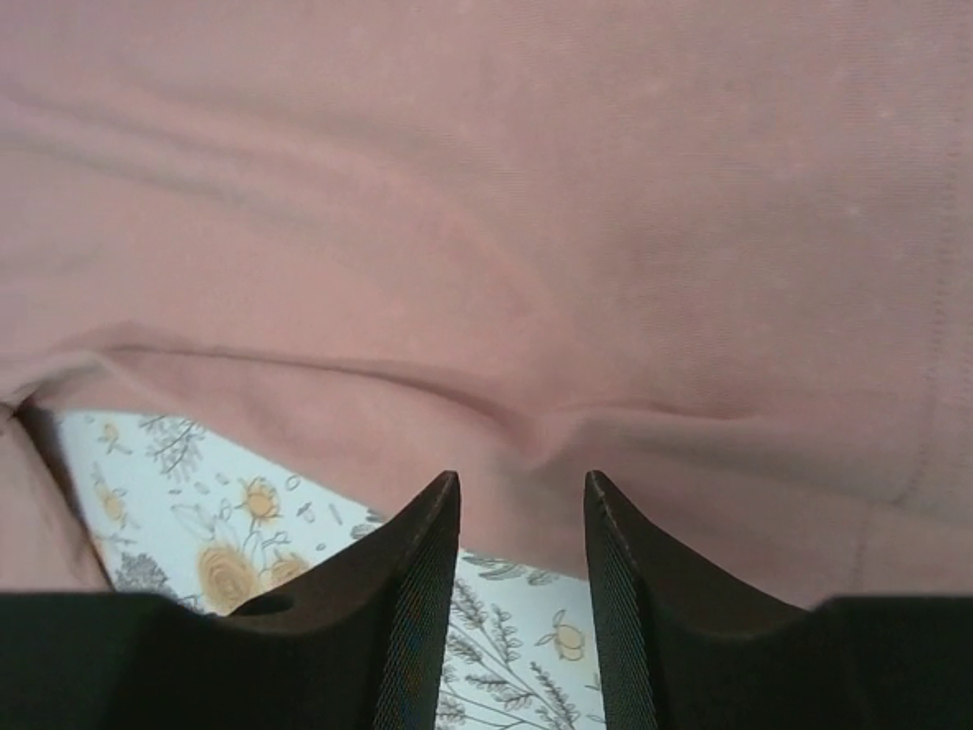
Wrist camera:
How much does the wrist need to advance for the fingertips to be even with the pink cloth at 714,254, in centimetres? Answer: About 4.6 cm
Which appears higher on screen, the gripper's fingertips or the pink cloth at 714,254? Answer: The pink cloth at 714,254
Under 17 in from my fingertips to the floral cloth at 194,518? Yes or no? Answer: Yes
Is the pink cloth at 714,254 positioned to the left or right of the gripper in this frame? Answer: Right
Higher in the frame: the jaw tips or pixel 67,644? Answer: The jaw tips
